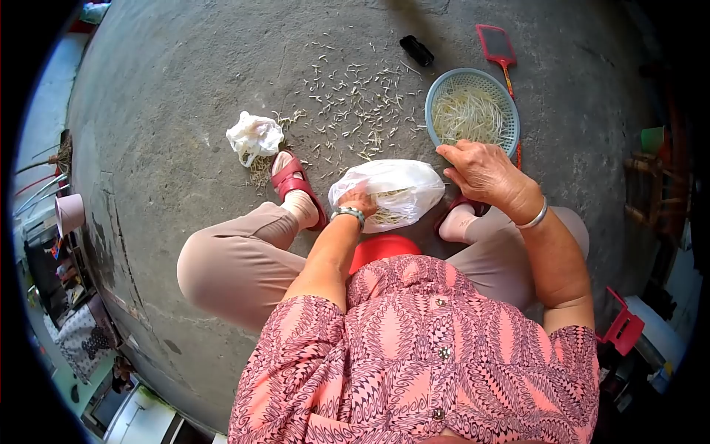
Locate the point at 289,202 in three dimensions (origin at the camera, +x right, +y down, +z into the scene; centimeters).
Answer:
(-18.6, -3.7, 55.9)

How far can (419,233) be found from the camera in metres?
0.72

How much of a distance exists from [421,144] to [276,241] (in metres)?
0.48

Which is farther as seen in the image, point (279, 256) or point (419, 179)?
point (419, 179)

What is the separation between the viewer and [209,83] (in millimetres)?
580

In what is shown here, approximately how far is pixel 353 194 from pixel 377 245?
0.19 meters

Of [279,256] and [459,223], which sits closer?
[279,256]

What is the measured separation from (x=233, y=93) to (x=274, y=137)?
0.826 feet

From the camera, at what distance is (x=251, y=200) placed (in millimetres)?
683

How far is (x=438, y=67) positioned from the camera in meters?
0.56

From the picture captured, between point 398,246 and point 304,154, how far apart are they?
382mm

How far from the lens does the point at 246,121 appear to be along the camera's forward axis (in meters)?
0.56

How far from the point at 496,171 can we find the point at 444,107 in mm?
409

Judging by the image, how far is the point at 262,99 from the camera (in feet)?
1.95

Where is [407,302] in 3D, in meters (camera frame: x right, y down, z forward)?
(0.050, 0.094, 0.237)

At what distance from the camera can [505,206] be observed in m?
0.24

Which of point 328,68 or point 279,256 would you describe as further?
point 328,68

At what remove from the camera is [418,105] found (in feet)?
1.95

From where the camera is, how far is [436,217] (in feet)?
2.21

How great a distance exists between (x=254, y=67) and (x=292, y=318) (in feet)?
2.46

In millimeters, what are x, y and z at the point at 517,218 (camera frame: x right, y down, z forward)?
(193, 1, 235)
